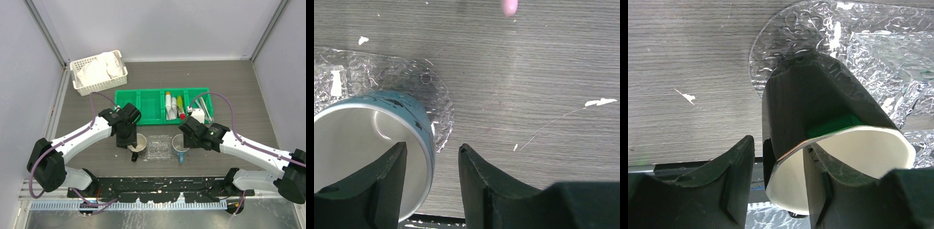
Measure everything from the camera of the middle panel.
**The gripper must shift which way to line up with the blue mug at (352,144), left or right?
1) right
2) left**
2

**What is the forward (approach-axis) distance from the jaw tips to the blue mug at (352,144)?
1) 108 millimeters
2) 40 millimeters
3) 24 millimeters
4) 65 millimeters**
3

